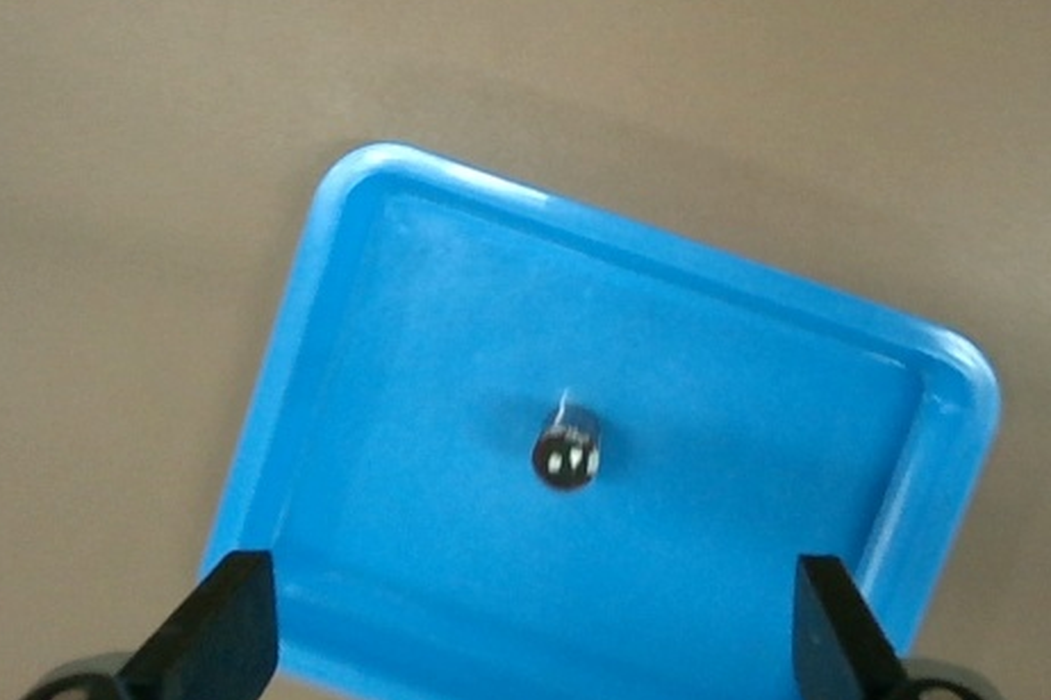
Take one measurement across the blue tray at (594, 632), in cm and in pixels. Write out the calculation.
True size ≈ 33.3 cm
Edges: (260, 382), (924, 606)
Size in the image = √((924 - 260)² + (606 - 382)²) = 701 px
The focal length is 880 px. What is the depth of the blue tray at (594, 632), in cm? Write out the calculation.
Depth = focal length × true size / size in the image = 880 × 33.3 / 701 = 41.8 cm
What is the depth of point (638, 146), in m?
0.429
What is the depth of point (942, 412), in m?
0.420
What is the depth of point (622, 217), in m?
0.403
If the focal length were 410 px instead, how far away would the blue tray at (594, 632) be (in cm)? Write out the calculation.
Depth = focal length × true size / size in the image = 410 × 33.3 / 701 = 19.5 cm
